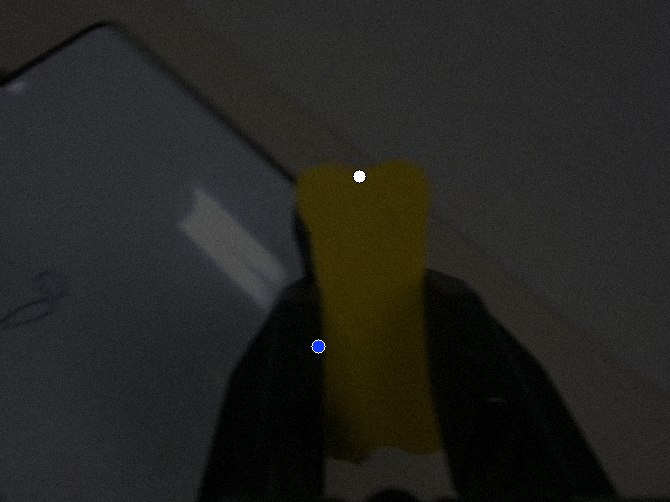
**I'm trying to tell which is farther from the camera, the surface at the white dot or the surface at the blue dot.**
the surface at the white dot

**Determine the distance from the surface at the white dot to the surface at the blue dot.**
It comes to 4.3 cm.

